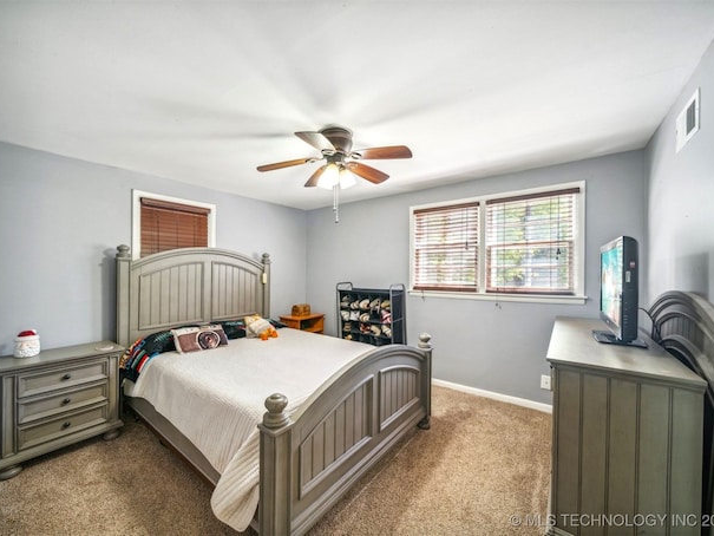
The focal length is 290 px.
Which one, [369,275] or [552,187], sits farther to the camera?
[369,275]

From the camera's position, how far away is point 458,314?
3332 mm

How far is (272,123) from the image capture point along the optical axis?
2.02m

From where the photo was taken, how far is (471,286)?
327cm

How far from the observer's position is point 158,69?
4.95ft

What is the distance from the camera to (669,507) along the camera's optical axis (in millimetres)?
1176

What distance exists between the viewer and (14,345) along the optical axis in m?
2.26

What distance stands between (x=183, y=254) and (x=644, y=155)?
14.6ft

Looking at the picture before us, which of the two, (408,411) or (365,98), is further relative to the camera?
(408,411)

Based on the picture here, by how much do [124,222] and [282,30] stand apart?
2.66m

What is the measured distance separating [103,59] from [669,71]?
112 inches

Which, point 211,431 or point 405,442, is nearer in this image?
point 211,431

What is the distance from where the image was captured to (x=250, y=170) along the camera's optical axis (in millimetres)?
2990

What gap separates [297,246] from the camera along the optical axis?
4726 millimetres

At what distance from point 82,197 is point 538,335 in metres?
4.47

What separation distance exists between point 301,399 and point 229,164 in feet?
7.36

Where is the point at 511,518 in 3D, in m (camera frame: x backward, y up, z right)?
(-1.66, -1.43, 0.88)

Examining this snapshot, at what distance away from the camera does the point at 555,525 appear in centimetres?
135

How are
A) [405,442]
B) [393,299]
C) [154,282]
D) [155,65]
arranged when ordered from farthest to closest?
1. [393,299]
2. [154,282]
3. [405,442]
4. [155,65]

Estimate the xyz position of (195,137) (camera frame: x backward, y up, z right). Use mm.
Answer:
(-2264, 998, -1234)

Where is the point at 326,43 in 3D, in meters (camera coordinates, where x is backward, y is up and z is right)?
(-1.33, 1.02, -0.14)

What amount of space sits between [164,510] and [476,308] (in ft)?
9.89

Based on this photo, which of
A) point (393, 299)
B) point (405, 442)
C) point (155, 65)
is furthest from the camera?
point (393, 299)
